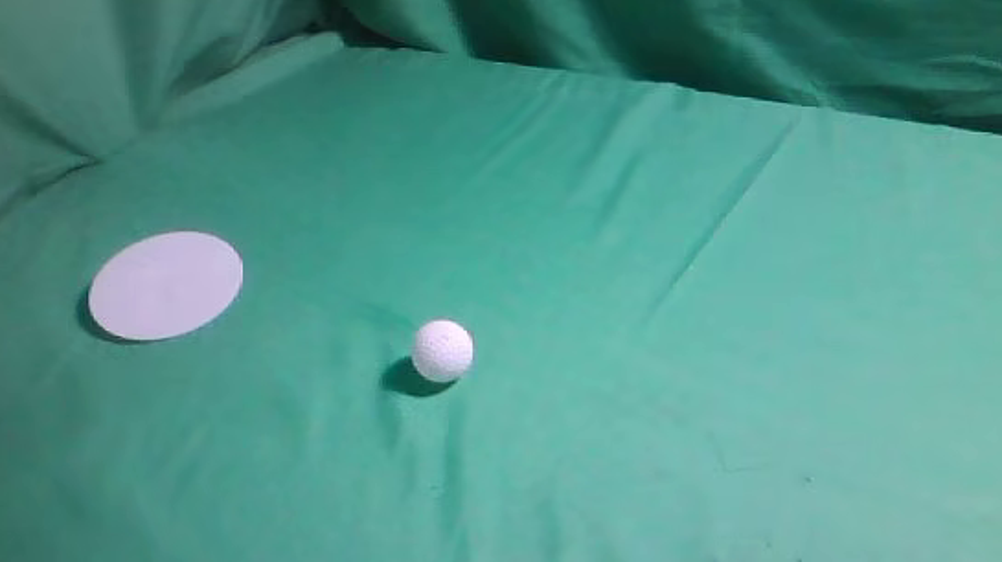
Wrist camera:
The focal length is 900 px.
Find the true width of the ball.
a. 3.8 cm b. 1.8 cm c. 0.4 cm d. 0.9 cm
a
What's the depth of the ball in this frame?
a. 27.8 cm b. 56.2 cm c. 113.8 cm d. 230.4 cm
b
